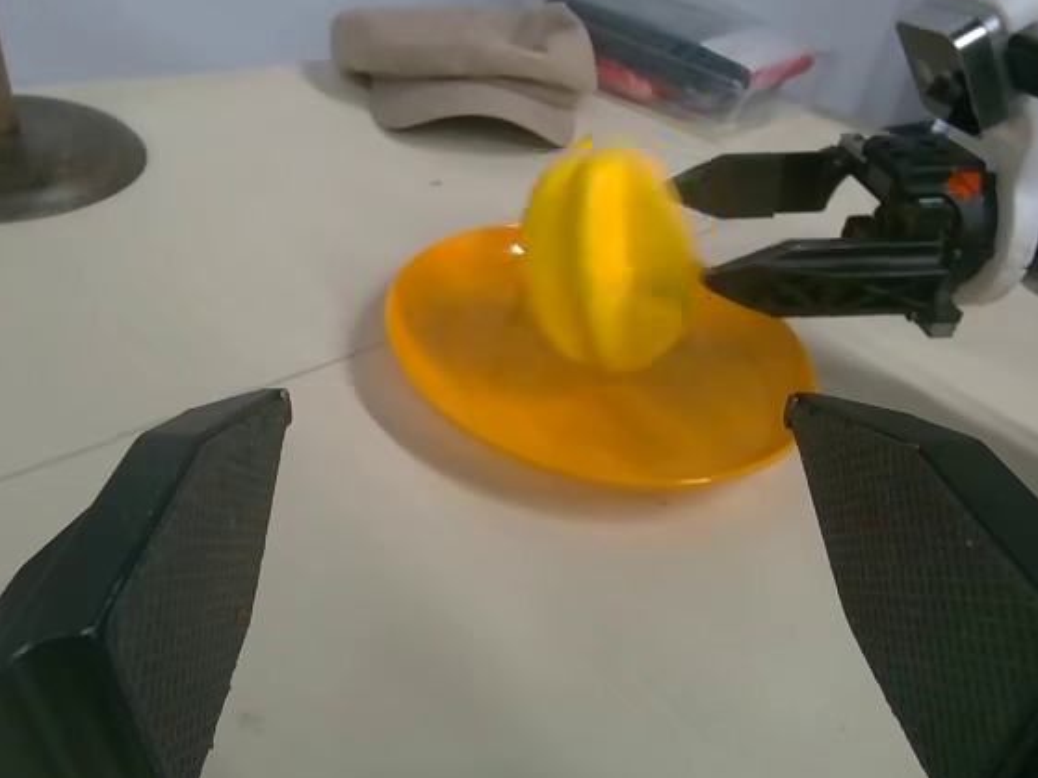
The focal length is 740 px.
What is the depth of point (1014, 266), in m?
0.250
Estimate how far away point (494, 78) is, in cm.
53.4
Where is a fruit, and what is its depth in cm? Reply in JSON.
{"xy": [606, 260], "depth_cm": 25.8}
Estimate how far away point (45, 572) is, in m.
0.061
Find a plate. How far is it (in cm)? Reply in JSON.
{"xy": [493, 387], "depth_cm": 30.7}
